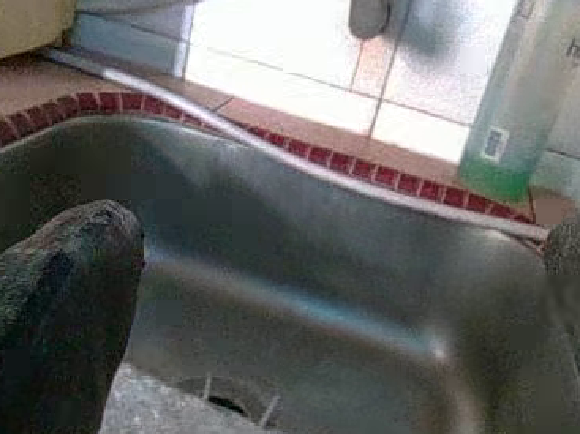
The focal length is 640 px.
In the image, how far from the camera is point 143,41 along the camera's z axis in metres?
0.616

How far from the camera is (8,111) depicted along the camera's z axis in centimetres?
46.5

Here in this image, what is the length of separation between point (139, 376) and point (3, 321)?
165 mm

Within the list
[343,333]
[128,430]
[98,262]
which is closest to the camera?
[98,262]

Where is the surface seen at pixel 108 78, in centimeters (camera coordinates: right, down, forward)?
(-16.5, -12.7, 56.6)

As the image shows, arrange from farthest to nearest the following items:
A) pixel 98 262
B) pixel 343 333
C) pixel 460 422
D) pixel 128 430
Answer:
1. pixel 343 333
2. pixel 460 422
3. pixel 128 430
4. pixel 98 262

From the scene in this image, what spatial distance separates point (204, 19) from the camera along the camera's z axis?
592 mm

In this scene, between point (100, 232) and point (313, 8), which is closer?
point (100, 232)

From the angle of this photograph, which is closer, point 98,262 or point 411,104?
point 98,262

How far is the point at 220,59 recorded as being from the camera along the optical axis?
604 millimetres

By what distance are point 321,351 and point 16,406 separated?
0.495 metres

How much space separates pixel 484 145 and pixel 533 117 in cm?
4.3

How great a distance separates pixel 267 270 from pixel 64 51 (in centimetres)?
28.2

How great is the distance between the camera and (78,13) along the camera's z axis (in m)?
0.619

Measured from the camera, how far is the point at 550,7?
1.516 feet

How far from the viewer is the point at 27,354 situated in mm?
64

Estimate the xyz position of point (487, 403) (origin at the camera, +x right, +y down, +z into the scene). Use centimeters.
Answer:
(14.9, 14.0, 48.4)

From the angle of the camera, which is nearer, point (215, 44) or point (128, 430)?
point (128, 430)

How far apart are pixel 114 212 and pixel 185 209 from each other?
47.6cm

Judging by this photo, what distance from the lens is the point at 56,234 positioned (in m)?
0.082

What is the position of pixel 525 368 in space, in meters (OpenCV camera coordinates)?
(0.165, 0.106, 0.448)

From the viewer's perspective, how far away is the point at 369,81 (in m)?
0.577

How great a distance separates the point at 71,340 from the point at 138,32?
58.8 centimetres
